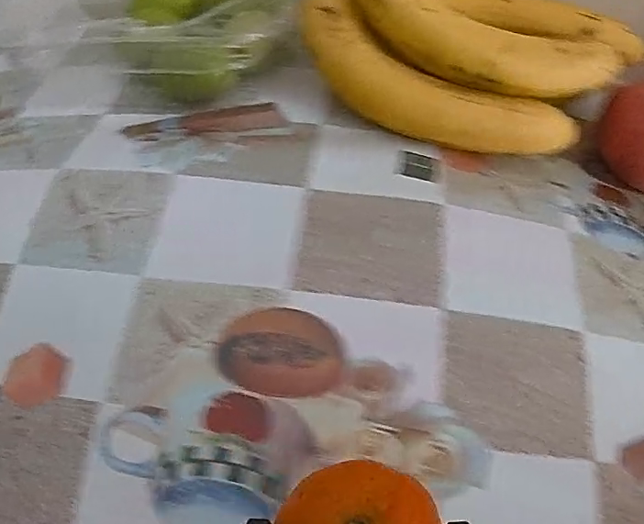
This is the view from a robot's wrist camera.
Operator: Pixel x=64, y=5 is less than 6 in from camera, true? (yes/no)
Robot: No
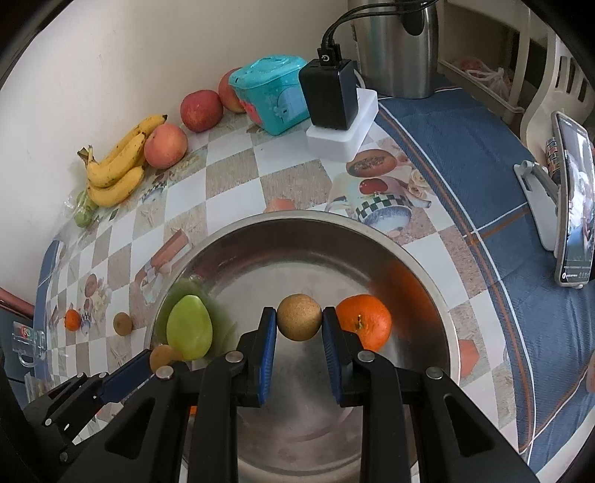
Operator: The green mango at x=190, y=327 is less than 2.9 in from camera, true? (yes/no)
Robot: No
